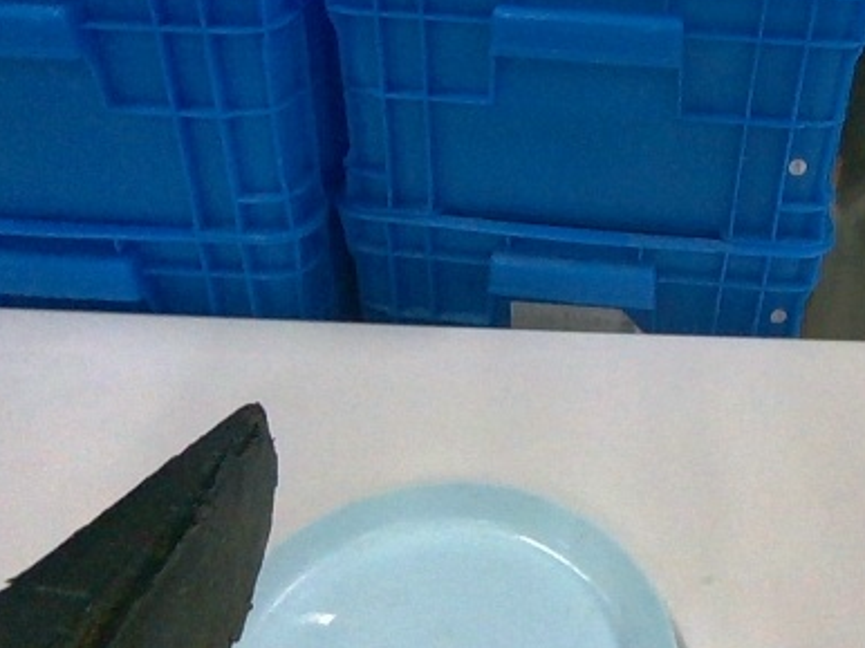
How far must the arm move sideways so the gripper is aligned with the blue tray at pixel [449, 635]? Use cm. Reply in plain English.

Something like 5.8 cm to the left.

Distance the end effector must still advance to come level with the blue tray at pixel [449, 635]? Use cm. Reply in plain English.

15.7 cm more.

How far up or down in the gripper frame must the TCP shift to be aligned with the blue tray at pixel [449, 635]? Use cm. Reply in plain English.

Go 25.0 cm down.

